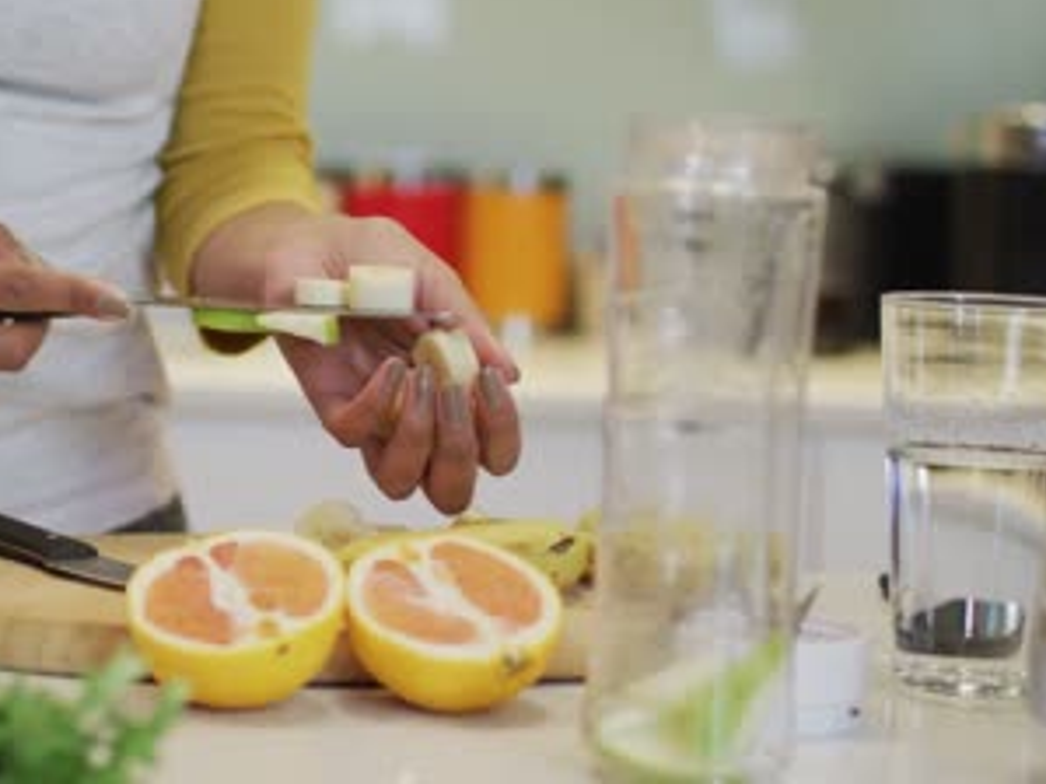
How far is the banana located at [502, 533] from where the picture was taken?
Approx. 1.58 meters
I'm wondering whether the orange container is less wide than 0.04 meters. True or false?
False
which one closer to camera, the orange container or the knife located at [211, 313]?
The knife
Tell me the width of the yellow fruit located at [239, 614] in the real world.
Approx. 0.08 meters
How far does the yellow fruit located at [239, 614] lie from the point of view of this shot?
Approx. 1.44 meters
